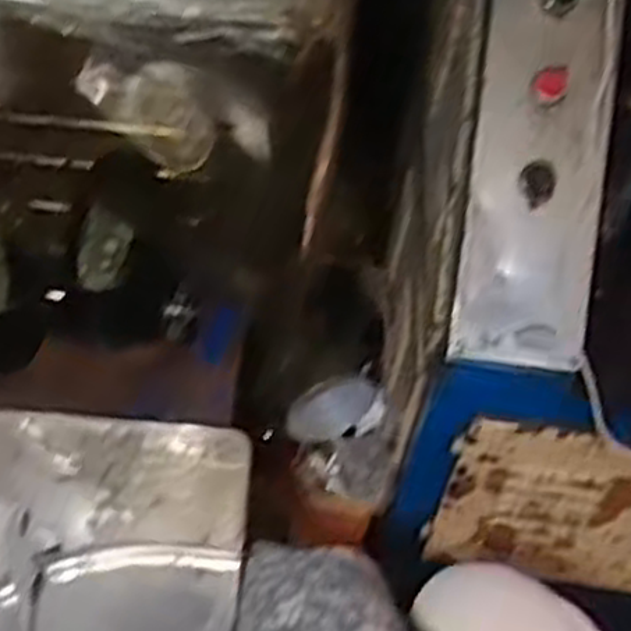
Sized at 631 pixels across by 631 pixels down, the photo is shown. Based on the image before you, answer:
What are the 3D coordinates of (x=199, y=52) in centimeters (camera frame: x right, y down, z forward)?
(-7.5, -16.9, 67.5)

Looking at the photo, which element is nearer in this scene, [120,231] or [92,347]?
[120,231]

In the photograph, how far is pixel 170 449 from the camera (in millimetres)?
769

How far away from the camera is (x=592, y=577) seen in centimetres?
131.9

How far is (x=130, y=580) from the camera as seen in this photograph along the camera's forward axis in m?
0.700

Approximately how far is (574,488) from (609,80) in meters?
0.439

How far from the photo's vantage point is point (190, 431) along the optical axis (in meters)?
0.780

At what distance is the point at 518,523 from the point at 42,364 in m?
0.589

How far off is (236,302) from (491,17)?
36.5 cm

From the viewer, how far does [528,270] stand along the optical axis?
1048 millimetres

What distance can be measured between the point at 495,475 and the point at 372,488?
0.493 feet

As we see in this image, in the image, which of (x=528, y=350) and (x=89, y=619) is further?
(x=528, y=350)

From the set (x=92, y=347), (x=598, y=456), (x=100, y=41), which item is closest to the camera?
(x=100, y=41)

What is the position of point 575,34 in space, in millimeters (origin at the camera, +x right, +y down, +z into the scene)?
(248, -269, 1026)

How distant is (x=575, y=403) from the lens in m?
1.090

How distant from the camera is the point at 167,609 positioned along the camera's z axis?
0.688m

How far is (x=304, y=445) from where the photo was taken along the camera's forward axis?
1.280m

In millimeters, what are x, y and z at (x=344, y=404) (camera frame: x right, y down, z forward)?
(35, 109, 1295)

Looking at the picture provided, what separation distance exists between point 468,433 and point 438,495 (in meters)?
0.122

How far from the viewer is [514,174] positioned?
3.439 ft

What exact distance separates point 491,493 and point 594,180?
0.366m

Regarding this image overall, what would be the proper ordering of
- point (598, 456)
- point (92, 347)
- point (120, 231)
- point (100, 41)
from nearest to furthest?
1. point (100, 41)
2. point (120, 231)
3. point (92, 347)
4. point (598, 456)
